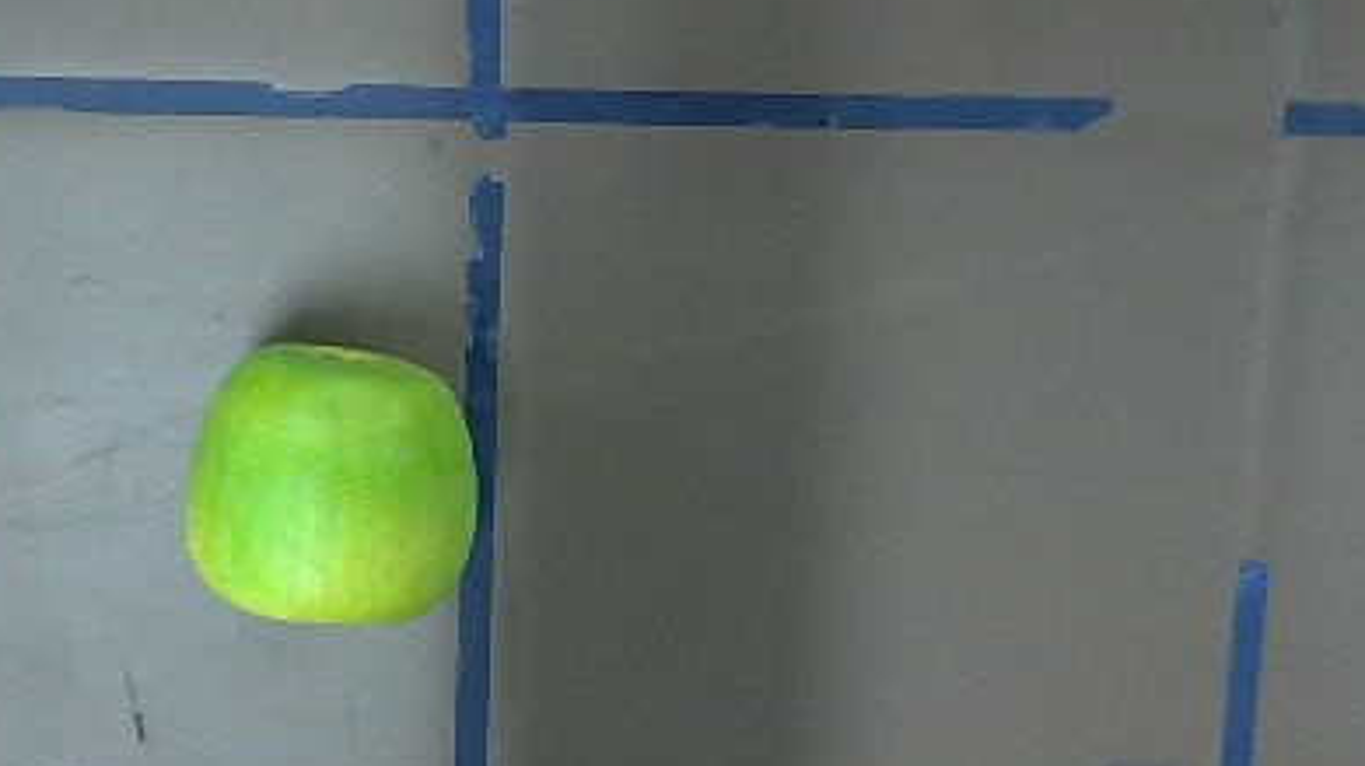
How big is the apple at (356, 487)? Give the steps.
Real span ~ 7.7 cm
Edge pixels: (194, 473), (473, 498)
Span in pixels = sqrt((473 - 194)**2 + (498 - 473)**2) = 280 px
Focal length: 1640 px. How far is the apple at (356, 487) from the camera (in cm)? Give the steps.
Distance from the camera = focal length * real span / span in pixels = 1640 * 7.7 / 280 = 45.1 cm
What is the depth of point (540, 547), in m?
0.50
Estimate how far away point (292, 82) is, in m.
0.48
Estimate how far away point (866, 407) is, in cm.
49.7
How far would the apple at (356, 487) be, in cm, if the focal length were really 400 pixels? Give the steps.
Distance from the camera = focal length * real span / span in pixels = 400 * 7.7 / 280 = 11.0 cm
